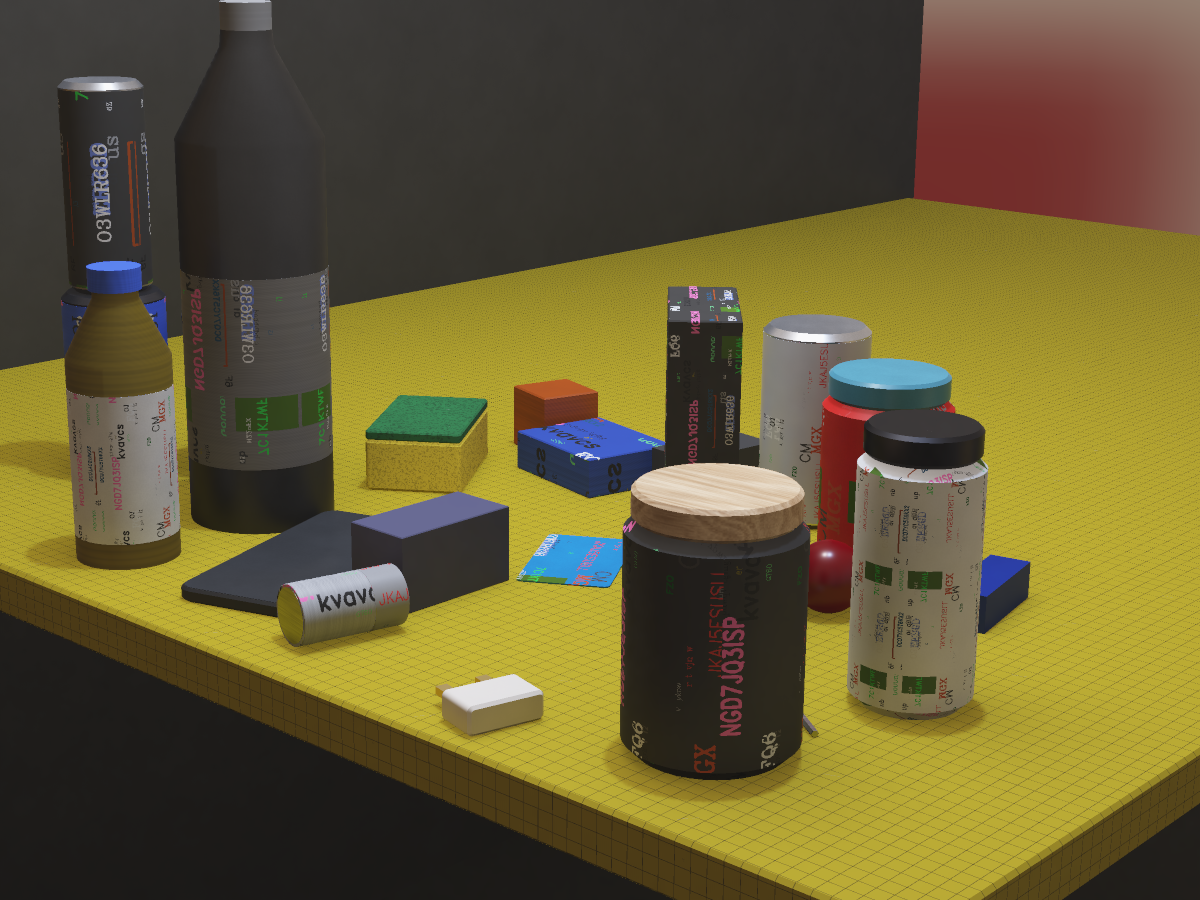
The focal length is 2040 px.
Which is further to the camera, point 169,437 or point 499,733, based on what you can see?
point 169,437

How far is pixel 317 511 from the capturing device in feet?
4.086

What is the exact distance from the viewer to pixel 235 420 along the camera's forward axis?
1.209 meters

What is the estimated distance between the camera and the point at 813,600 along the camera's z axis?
3.581 feet

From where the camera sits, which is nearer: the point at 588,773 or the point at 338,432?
the point at 588,773

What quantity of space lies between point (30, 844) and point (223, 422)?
681mm

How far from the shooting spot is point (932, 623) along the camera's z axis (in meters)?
0.948

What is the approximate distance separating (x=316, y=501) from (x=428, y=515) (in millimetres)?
145

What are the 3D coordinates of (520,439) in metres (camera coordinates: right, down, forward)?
(-0.053, -0.007, 1.363)

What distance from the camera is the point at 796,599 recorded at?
890 mm

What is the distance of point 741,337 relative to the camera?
1.033 meters

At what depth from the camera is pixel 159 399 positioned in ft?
3.773

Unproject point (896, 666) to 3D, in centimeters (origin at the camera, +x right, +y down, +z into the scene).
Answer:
(13.9, 10.1, 95.6)

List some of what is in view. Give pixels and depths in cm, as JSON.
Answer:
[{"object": "card", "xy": [575, 561], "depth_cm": 118.3}, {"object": "battery", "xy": [342, 604], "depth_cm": 104.5}]

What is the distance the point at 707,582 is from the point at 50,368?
2.989ft

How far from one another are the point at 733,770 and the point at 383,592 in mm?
247

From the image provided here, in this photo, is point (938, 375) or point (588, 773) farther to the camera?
point (938, 375)

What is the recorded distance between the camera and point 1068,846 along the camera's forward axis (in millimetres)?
851
